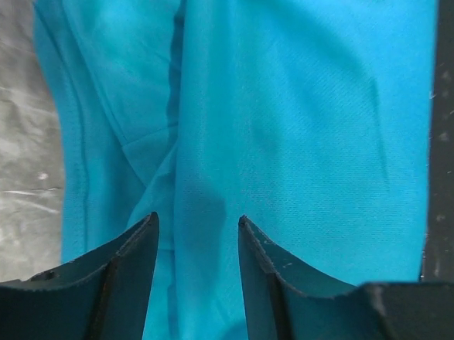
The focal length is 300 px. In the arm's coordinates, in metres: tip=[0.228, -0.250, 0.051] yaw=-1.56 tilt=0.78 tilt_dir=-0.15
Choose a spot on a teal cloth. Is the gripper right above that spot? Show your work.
Teal cloth: pixel (208, 112)
Going straight down, the gripper lands at: (194, 215)
Error right in the image ≈ 0.008 m
Error up in the image ≈ 0.057 m
Image right, in the arm's axes = (cos(yaw), sin(yaw)) = (cos(-1.56), sin(-1.56)) = (0.011, -1.000)
Image up, in the arm's axes = (-sin(yaw), cos(yaw)) = (1.000, 0.011)
Move = error right × image right + error up × image up = 0.008 × (0.011, -1.000) + 0.057 × (1.000, 0.011) = (0.057, -0.007) m
Goal = tip + move = (0.228, -0.250) + (0.057, -0.007) = (0.285, -0.257) m
Length of the move = √(0.057² + (-0.007)²) = 0.057 m
Lined up (within 0.02 m)? 0.057 ≥ 0.02, so no
